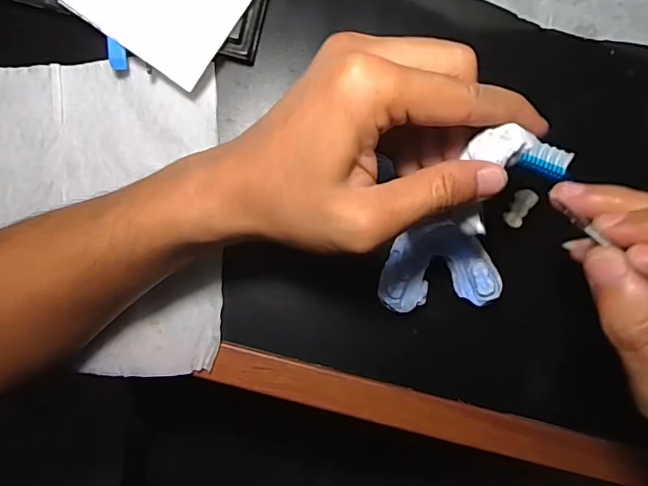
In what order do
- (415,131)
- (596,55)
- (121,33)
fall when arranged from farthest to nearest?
(596,55) > (121,33) > (415,131)

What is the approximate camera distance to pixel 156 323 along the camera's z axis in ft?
0.950

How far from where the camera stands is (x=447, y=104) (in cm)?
19.1

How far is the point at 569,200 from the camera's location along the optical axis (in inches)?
7.75

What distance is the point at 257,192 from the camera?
20.4 cm

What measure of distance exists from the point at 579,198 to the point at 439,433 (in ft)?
0.551

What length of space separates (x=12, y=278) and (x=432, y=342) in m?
0.223

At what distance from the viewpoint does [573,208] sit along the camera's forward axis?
0.196 metres

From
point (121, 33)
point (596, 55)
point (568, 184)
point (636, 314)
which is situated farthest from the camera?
point (596, 55)

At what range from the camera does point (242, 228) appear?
21.0cm

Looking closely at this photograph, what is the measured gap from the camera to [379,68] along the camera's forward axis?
181mm

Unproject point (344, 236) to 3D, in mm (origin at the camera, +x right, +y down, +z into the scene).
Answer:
(8, -3, 198)

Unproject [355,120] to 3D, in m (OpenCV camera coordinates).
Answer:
(0.012, -0.046, 0.185)

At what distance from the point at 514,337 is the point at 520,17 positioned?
0.191 metres

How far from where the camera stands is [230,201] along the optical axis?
0.208m

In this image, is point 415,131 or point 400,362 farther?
point 400,362

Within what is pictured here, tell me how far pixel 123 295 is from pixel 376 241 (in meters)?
0.135

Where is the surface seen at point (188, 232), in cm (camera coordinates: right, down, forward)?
(-5.8, -0.4, 21.1)

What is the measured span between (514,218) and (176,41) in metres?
0.220

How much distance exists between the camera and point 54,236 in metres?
0.219

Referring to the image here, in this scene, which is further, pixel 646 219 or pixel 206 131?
pixel 206 131

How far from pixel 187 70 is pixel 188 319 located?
0.464 feet

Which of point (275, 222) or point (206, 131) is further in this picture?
point (206, 131)
